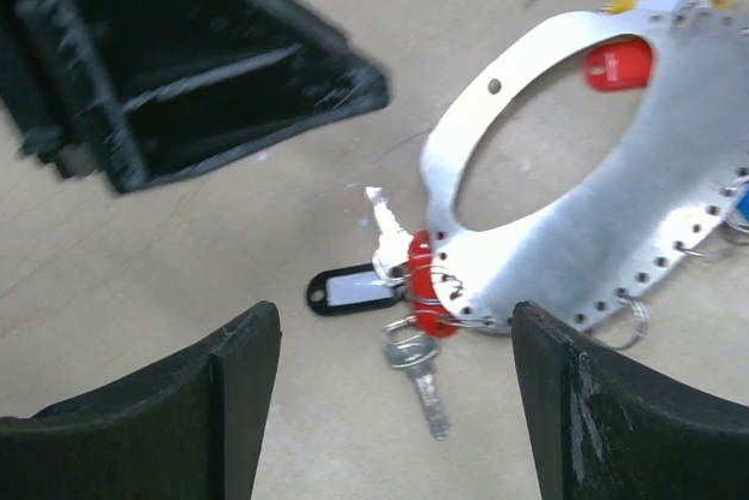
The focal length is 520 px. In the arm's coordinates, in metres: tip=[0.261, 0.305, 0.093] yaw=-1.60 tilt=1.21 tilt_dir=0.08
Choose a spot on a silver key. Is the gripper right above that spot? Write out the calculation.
Silver key: at (411, 352)
Spot straight below the gripper: (453, 348)
Offset right in the picture ≈ -0.019 m
Offset up in the picture ≈ -0.001 m
Picture right, in the arm's axes = (cos(yaw), sin(yaw)) = (cos(-1.60), sin(-1.60)) = (-0.029, -1.000)
Picture up, in the arm's axes = (-sin(yaw), cos(yaw)) = (1.000, -0.029)
Move = offset right × picture right + offset up × picture up = -0.019 × (-0.029, -1.000) + (-0.001) × (1.000, -0.029) = (0.000, 0.019) m
Goal = tip + move = (0.261, 0.305) + (0.000, 0.019) = (0.261, 0.324) m
Length of the move = √(0.000² + 0.019²) = 0.019 m
Lined up (within 0.02 m)? 0.019 < 0.02, so yes
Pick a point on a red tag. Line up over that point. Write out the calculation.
Red tag: at (618, 63)
Spot straight below the gripper: (453, 348)
Offset right in the picture ≈ 0.081 m
Offset up in the picture ≈ 0.123 m
Picture right, in the arm's axes = (cos(yaw), sin(yaw)) = (cos(-1.60), sin(-1.60)) = (-0.029, -1.000)
Picture up, in the arm's axes = (-sin(yaw), cos(yaw)) = (1.000, -0.029)
Move = offset right × picture right + offset up × picture up = 0.081 × (-0.029, -1.000) + 0.123 × (1.000, -0.029) = (0.121, -0.085) m
Goal = tip + move = (0.261, 0.305) + (0.121, -0.085) = (0.382, 0.220) m
Length of the move = √(0.121² + (-0.085)²) = 0.148 m
Lined up before the move (within 0.02 m)? 0.148 ≥ 0.02, so no
